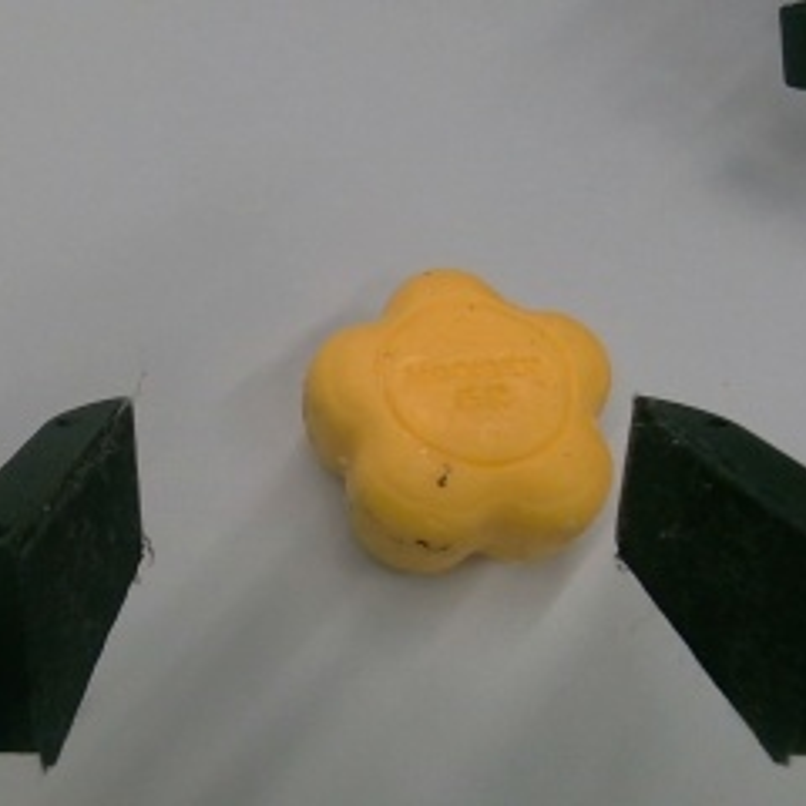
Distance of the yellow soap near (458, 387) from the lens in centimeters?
14.3
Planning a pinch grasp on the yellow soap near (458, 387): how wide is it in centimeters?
6.1
